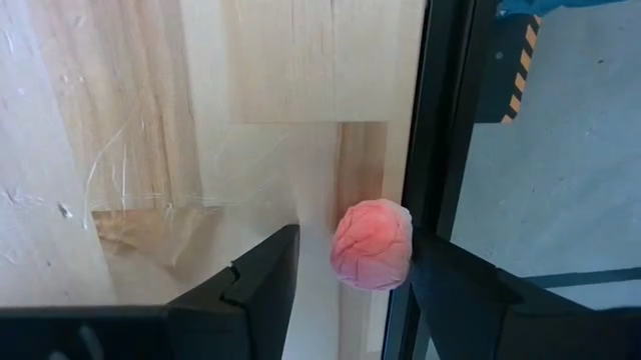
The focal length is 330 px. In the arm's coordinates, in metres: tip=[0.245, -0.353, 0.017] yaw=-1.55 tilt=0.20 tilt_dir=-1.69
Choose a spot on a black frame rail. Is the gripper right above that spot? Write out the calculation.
Black frame rail: at (440, 119)
Spot straight below the gripper: (353, 240)
Offset right in the image ≈ 0.028 m
Offset up in the image ≈ 0.038 m
Image right, in the arm's axes = (cos(yaw), sin(yaw)) = (cos(-1.55), sin(-1.55)) = (0.021, -1.000)
Image up, in the arm's axes = (-sin(yaw), cos(yaw)) = (1.000, 0.021)
Move = offset right * image right + offset up * image up = 0.028 * (0.021, -1.000) + 0.038 * (1.000, 0.021) = (0.039, -0.027) m
New position = tip + move = (0.245, -0.353) + (0.039, -0.027) = (0.284, -0.380) m
Length of the move = sqrt(0.039^2 + (-0.027)^2) = 0.047 m
Lined up (within 0.02 m)? 0.047 >= 0.02, so no
